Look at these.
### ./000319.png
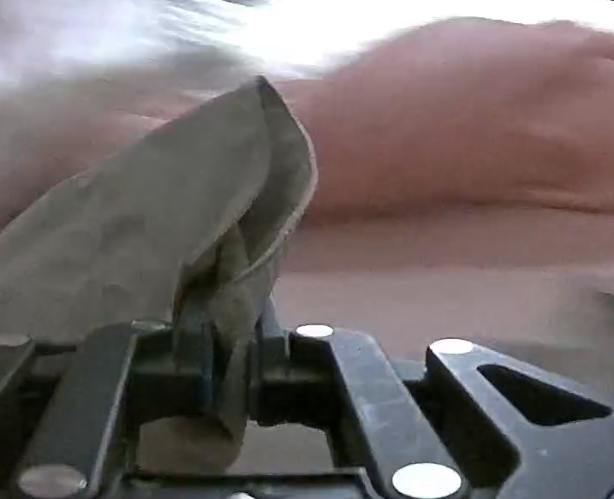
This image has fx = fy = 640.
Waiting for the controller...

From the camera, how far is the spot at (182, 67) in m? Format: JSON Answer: {"result_m": 0.750}
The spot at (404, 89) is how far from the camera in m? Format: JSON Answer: {"result_m": 0.620}
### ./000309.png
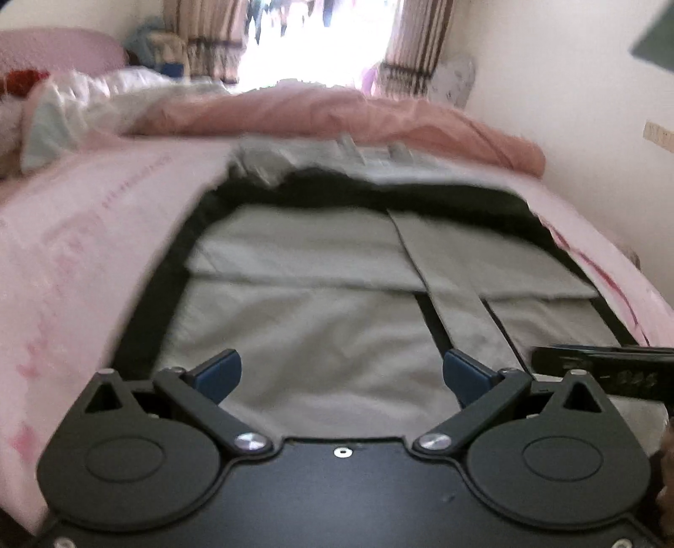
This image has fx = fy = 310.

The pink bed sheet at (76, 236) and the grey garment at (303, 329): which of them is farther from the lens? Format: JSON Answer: {"result": "pink bed sheet"}
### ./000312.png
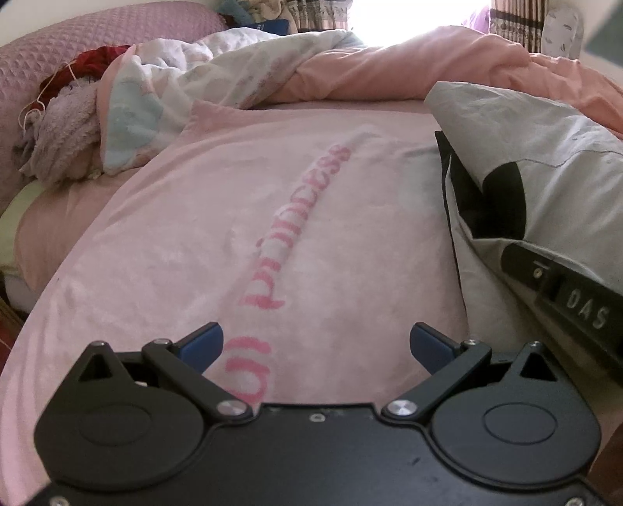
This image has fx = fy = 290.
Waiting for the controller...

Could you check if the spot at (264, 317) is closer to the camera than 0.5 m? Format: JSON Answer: {"result": true}
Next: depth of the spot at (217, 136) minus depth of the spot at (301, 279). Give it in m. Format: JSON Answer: {"result_m": 0.219}
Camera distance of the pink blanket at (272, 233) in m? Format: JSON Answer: {"result_m": 0.238}
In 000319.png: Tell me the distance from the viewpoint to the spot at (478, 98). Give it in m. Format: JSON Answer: {"result_m": 0.624}
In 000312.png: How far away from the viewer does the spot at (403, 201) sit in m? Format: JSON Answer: {"result_m": 0.257}
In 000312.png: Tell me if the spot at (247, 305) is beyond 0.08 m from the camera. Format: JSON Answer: {"result": true}
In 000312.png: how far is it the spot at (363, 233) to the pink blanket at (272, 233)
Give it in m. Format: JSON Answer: {"result_m": 0.075}
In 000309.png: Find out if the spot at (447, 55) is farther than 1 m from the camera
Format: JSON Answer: {"result": true}
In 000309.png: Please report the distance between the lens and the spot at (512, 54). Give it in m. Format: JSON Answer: {"result_m": 1.659}
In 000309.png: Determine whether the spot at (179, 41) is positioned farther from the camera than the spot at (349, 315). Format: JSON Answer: {"result": true}
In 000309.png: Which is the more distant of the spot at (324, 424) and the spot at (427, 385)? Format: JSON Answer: {"result": "spot at (427, 385)"}
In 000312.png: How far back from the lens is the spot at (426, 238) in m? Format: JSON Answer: {"result_m": 0.223}
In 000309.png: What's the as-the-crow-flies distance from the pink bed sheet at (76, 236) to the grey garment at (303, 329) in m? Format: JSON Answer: {"result_m": 0.299}
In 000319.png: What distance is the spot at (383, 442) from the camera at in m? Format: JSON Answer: {"result_m": 0.073}
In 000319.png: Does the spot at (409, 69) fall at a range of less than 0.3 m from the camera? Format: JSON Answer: {"result": false}
